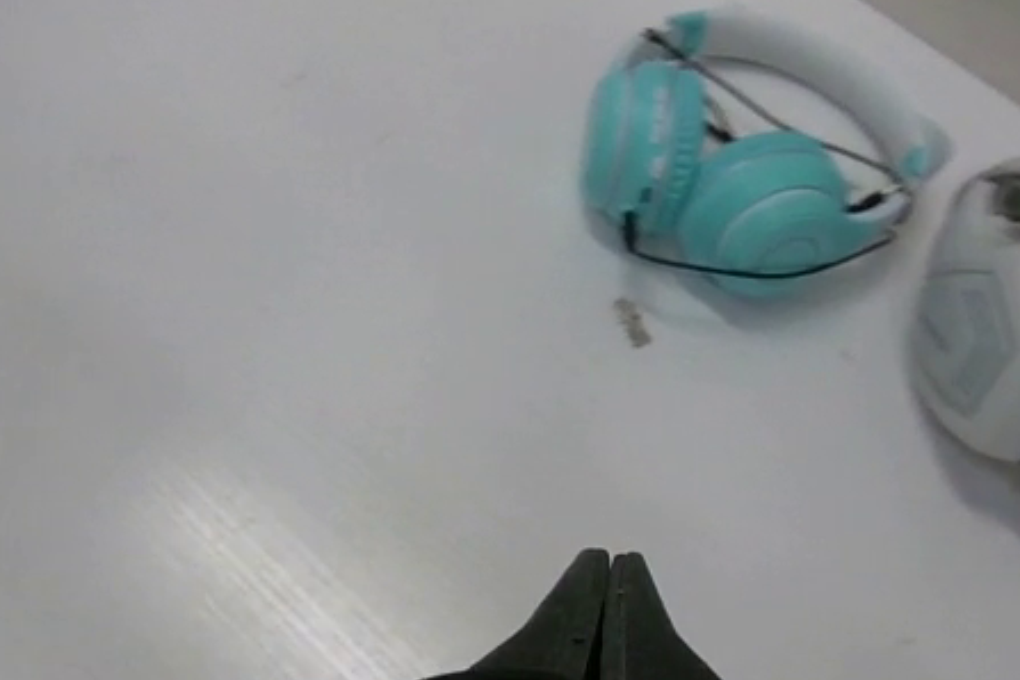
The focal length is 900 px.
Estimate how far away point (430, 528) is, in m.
0.396
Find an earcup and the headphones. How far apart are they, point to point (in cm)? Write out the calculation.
Earcup: at (649, 108), depth ≈ 42.2 cm
Headphones: at (758, 211), depth ≈ 41.5 cm
Gap across the image ≈ 7.2 cm
Depth gap = 42.2 - 41.5 = 0.7 cm
Straight-line distance = √(gap across the image² + depth gap²) = √(7.2² + 0.7²) = 7.2 cm
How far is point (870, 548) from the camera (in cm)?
42.4
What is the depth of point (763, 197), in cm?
41.4
